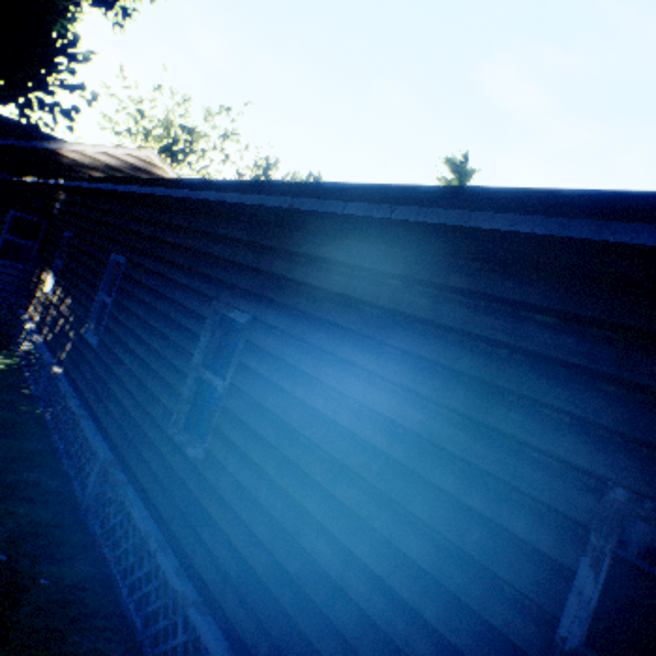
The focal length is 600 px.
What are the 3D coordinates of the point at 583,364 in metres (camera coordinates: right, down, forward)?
(1.32, 0.18, 3.02)

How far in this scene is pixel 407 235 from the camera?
12.2ft

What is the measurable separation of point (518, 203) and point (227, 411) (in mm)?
4496

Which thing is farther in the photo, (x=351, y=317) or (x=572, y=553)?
(x=351, y=317)

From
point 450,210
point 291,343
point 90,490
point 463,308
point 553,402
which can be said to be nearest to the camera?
point 450,210

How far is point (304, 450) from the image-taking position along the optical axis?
4785 mm

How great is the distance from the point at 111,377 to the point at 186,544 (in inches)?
157

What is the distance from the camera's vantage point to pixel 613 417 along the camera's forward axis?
2.83m

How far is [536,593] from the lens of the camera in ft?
9.62

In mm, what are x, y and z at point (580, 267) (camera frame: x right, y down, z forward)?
(1234, -300, 2861)

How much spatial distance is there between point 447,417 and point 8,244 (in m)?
27.9

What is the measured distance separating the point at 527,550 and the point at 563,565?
0.68 ft

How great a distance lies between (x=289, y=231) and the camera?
591cm

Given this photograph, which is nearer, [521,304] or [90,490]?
[521,304]

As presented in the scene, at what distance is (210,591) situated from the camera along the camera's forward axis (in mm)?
5376

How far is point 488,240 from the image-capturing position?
232cm

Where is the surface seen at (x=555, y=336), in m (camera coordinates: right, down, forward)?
(1.24, 0.04, 3.20)

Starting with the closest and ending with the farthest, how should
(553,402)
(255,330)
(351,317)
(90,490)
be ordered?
(553,402) → (351,317) → (255,330) → (90,490)

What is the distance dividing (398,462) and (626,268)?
196cm

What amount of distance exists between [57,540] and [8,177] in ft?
44.1

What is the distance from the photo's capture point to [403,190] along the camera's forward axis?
2.43m

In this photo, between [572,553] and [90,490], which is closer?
[572,553]

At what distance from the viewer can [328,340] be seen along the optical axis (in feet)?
16.1
